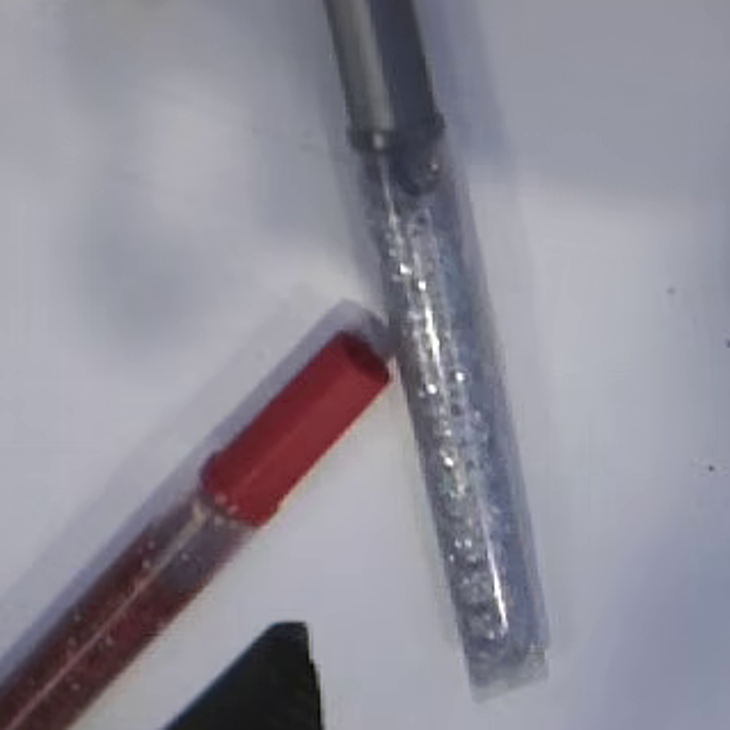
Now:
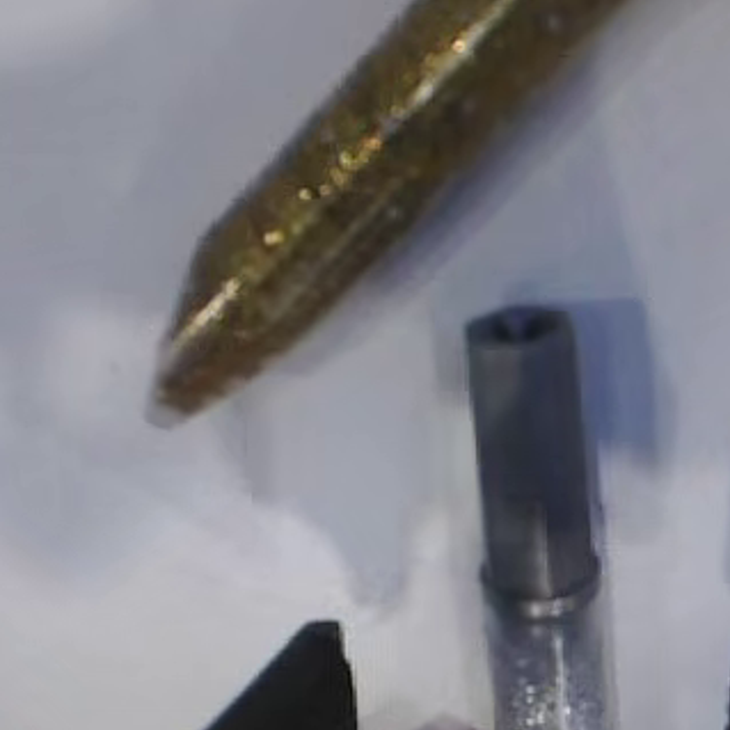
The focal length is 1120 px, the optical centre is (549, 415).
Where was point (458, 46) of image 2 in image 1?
out of view
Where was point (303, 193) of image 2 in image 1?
out of view
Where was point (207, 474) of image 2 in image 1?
[124, 77]
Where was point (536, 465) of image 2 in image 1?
[371, 4]
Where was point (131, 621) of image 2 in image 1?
[79, 224]
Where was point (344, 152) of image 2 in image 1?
out of view
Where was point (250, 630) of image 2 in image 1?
[176, 225]
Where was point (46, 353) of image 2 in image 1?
out of view
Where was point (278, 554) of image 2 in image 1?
[190, 150]
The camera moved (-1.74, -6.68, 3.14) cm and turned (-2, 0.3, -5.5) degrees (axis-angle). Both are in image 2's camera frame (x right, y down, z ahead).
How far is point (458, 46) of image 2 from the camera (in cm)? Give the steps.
In image 1: out of view, so can't triangulate
Depth ~ 9.8 cm
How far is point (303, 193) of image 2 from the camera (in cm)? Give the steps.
In image 1: out of view, so can't triangulate
Depth ~ 10.4 cm
